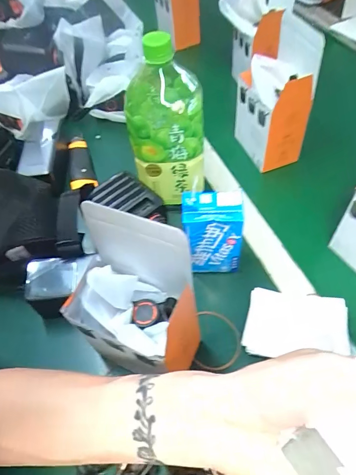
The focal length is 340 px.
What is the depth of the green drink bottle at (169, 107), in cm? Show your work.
Edge pixels: (164, 31), (164, 203)
Real span ≈ 21.5 cm
Span in pixels = 203 - 31 = 172 px
Depth = focal length · real span / span in pixels = 340 · 21.5 / 172 = 42.5 cm
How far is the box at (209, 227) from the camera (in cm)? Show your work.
Edge pixels: (212, 191), (212, 272)
Real span ≈ 9.3 cm
Span in pixels = 272 - 191 = 81 px
Depth = focal length · real span / span in pixels = 340 · 9.3 / 81 = 39.0 cm
